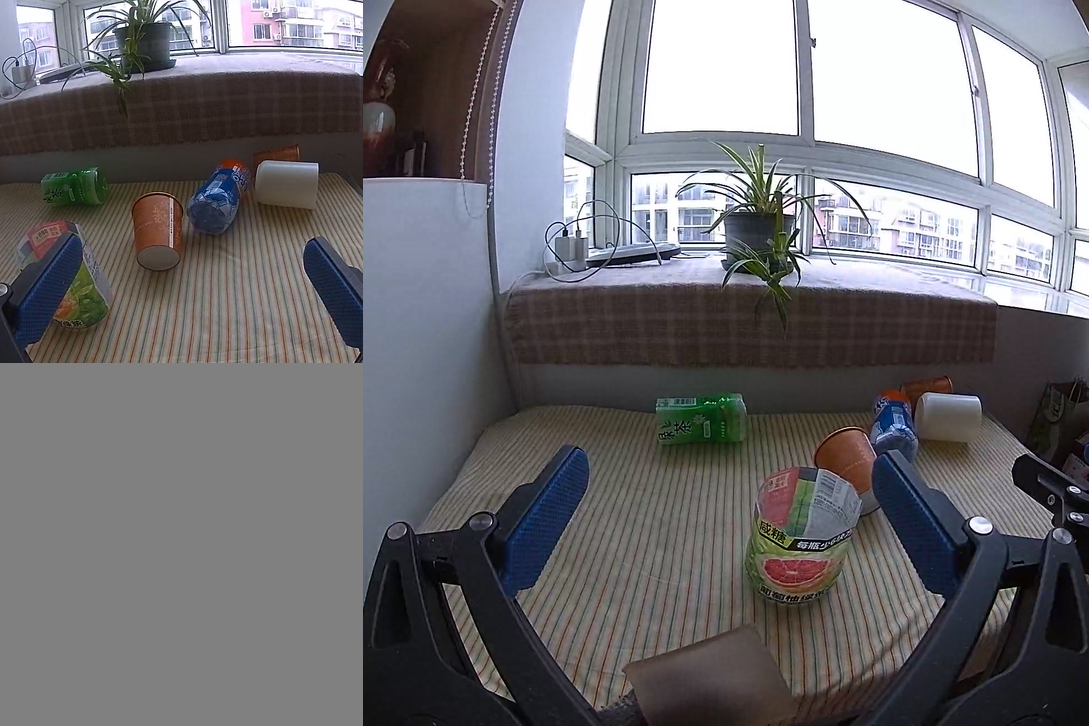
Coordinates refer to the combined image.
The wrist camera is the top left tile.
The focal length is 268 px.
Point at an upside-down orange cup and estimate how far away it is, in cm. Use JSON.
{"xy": [157, 231], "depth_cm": 30.3}
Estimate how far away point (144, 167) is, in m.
0.557
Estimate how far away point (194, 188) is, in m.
0.491
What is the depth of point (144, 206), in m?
0.338
